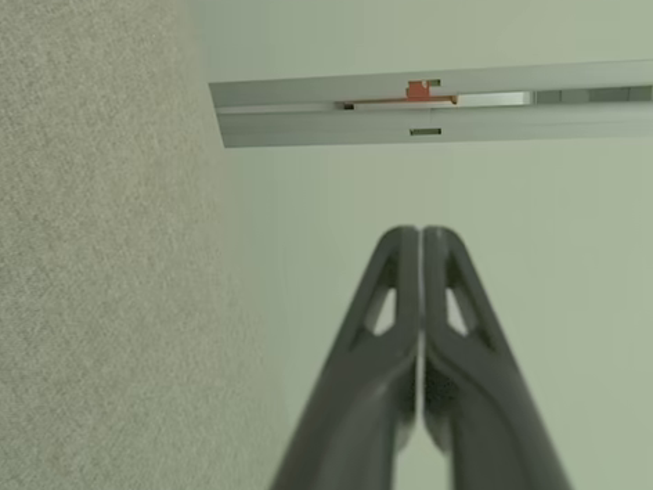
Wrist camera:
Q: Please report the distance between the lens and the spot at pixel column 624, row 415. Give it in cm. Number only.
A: 95.2
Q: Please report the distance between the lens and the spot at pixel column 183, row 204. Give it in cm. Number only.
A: 36.5
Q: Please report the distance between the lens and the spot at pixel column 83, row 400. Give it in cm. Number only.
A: 27.0
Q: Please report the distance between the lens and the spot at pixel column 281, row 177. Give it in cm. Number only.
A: 81.0
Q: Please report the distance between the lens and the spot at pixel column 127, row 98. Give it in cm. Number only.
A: 30.9
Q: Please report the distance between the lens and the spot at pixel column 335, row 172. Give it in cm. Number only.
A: 79.5
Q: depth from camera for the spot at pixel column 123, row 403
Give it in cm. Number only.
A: 29.9
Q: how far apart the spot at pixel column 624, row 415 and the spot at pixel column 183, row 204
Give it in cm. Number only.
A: 82.4
